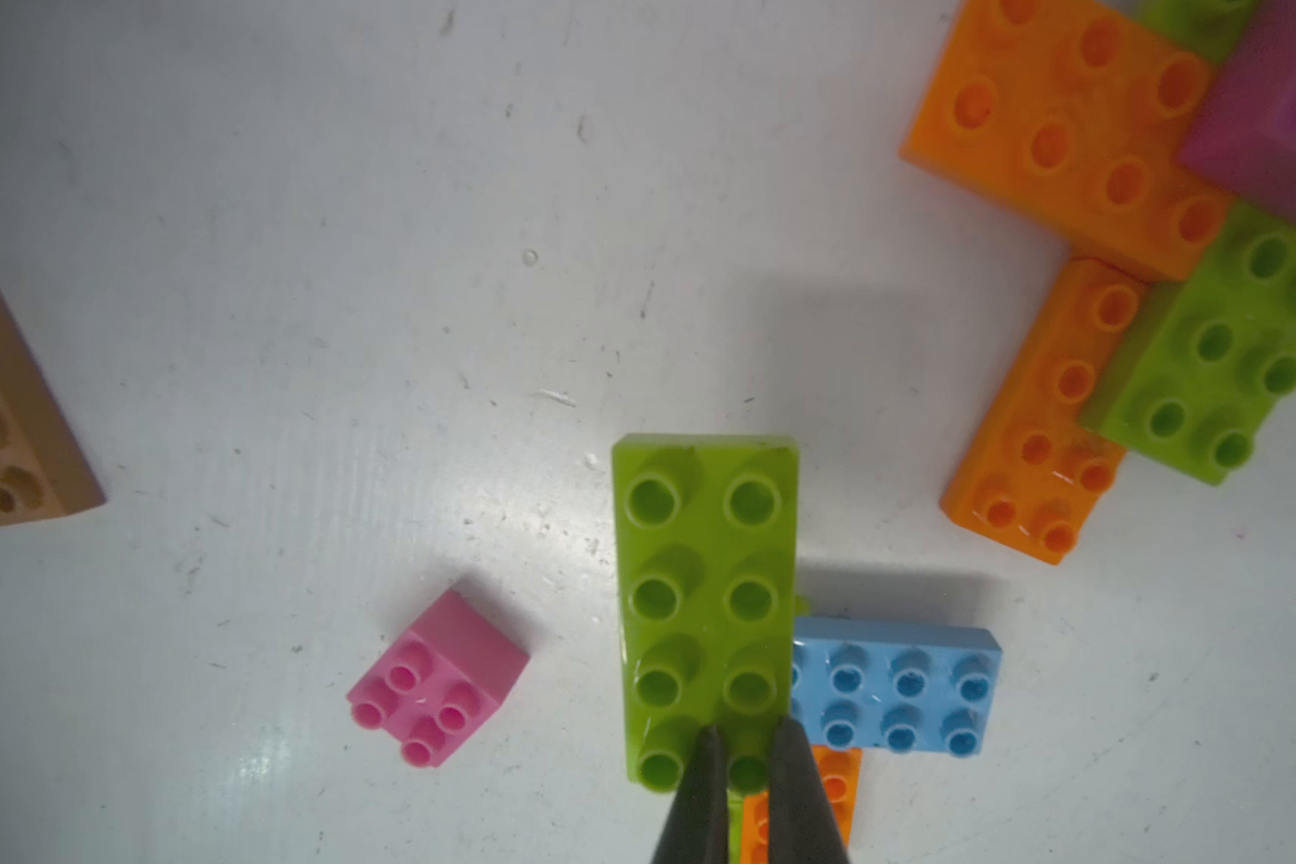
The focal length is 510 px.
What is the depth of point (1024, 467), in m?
0.13
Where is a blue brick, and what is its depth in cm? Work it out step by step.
Position in the image: (894, 694)
Edge pixels: (891, 750), (899, 623)
Apparent size = sqrt((899 - 891)^2 + (750 - 623)^2) = 127 px
Physical size: about 3.2 cm
Distance = focal length * physical size / apparent size = 510 * 3.2 / 127 = 12.9 cm
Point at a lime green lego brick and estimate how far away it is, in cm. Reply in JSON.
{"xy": [705, 603], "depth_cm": 8.4}
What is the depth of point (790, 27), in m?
0.11
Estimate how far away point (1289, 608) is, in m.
0.14
